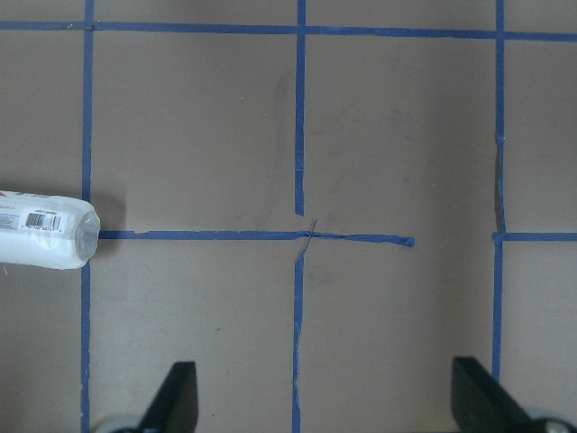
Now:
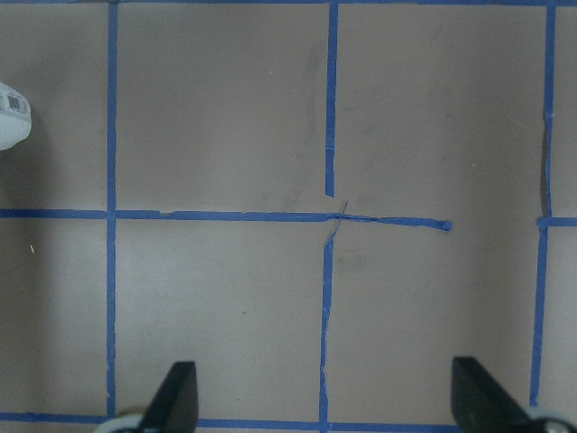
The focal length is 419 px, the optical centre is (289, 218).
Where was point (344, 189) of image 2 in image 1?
[313, 209]
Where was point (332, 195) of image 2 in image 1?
[301, 214]
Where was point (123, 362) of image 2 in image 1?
[97, 381]
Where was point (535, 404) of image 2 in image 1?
hidden
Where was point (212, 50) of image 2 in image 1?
[185, 76]
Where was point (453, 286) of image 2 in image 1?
[416, 299]
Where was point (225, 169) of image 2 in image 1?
[199, 189]
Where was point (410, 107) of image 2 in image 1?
[374, 131]
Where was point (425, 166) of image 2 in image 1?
[388, 186]
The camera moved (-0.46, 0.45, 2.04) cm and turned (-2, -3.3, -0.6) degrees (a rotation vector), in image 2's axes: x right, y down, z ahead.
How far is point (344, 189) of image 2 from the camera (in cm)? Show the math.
Match in image 1: (313, 209)
Lens distortion: small
Corrected for the turn = (313, 209) rotated by (2, 3.3, 0.6) degrees = (338, 195)
Disparity in x = 338 − 344 = -6 px, too small to triangulate
Depth ≈ 46.3 cm
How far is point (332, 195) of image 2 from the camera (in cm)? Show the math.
Match in image 1: (301, 214)
Lens distortion: small
Corrected for the turn = (301, 214) rotated by (2, 3.3, 0.6) degrees = (325, 200)
Disparity in x = 325 − 332 = -7 px, too small to triangulate
Depth ≈ 46.3 cm
